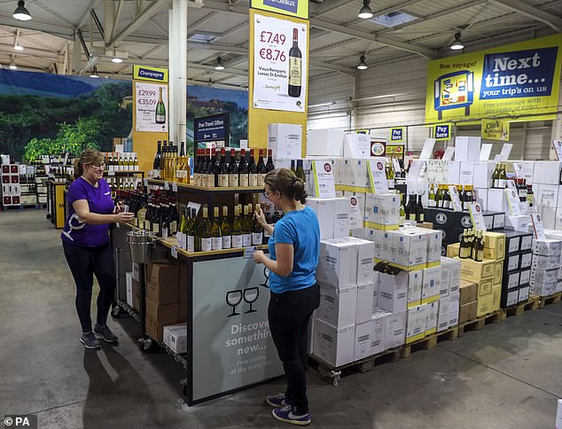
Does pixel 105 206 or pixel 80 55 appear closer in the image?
pixel 105 206

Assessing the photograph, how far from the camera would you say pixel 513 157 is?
37.2 ft

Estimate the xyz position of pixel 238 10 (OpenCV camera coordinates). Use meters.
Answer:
(-0.91, -4.34, 9.45)

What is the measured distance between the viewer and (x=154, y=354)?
368 cm

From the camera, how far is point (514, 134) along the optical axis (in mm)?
11203

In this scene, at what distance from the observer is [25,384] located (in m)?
3.16

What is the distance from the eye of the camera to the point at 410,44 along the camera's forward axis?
12195 mm

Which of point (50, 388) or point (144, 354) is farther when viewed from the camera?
point (144, 354)

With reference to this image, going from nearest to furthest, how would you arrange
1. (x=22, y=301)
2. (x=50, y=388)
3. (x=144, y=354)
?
(x=50, y=388) → (x=144, y=354) → (x=22, y=301)

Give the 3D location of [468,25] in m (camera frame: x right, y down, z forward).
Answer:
(4.46, -4.50, 10.56)

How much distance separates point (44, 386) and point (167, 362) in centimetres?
87

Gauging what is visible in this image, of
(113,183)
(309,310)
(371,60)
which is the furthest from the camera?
(371,60)

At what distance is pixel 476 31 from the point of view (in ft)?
36.3

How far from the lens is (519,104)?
10.5 metres

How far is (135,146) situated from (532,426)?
23.5ft

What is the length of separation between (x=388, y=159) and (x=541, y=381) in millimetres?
3772

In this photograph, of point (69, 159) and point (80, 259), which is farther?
point (69, 159)

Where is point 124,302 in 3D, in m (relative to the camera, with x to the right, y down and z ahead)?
(-1.57, 0.89, 4.47)

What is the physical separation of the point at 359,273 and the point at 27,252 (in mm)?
6604

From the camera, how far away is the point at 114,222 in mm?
3398

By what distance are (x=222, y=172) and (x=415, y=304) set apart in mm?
2000

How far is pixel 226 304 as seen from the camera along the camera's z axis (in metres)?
2.96

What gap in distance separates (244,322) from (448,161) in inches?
170
